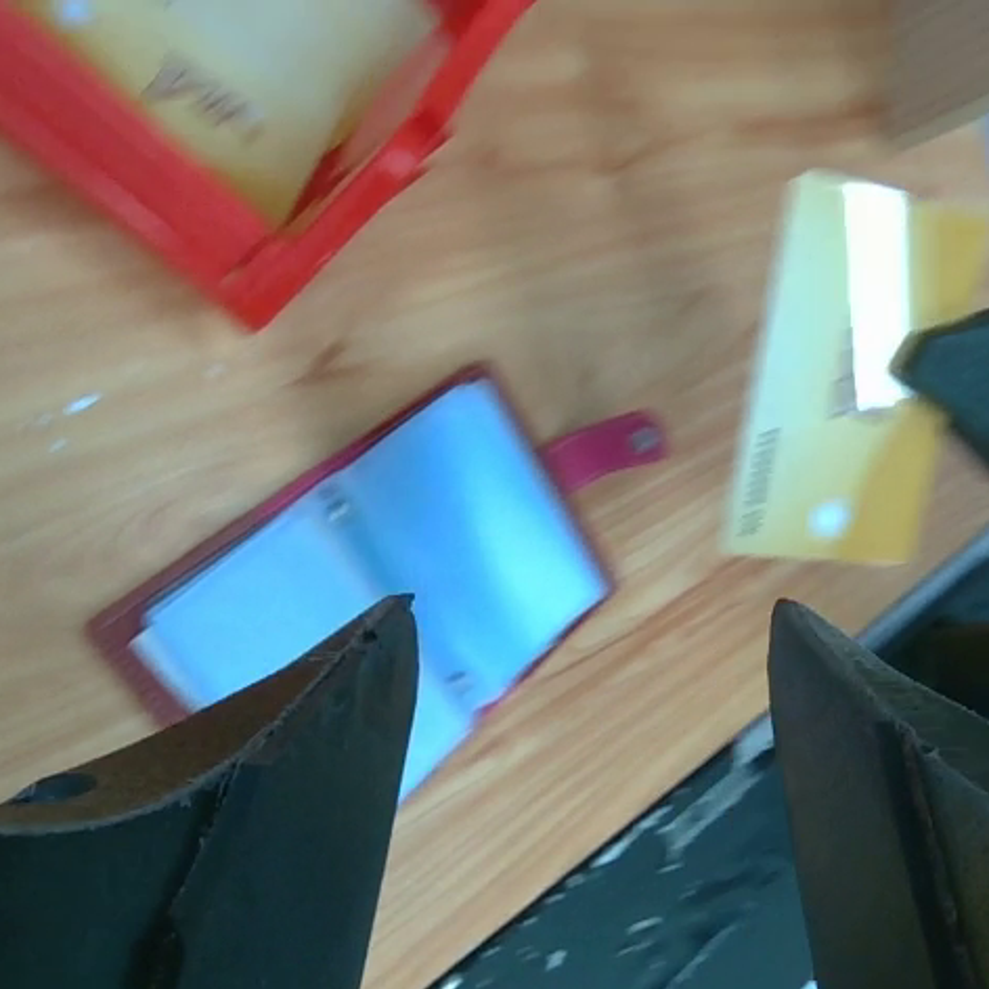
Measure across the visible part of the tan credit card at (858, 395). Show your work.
Real size ≈ 8.3 cm
Opposite edges: (827, 558), (898, 192)
Size in pixels = √((898 − 827)² + (558 − 192)²) = 373 px
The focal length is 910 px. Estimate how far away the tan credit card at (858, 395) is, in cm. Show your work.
Distance from the camera = focal length × real size ÷ size in pixels = 910 × 8.3 ÷ 373 = 20.2 cm
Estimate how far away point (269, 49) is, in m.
0.287
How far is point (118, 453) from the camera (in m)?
0.255
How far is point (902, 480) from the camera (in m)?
0.216
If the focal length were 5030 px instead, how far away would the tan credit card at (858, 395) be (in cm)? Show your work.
Distance from the camera = focal length × real size ÷ size in pixels = 5030 × 8.3 ÷ 373 = 111.9 cm
